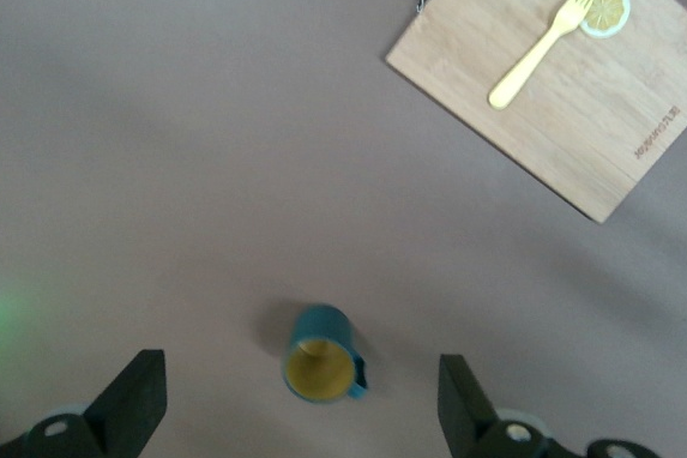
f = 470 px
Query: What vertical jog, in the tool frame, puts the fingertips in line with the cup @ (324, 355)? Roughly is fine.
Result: Move 0.17 m down.
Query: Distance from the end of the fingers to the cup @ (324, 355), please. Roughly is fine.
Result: That's about 0.45 m.
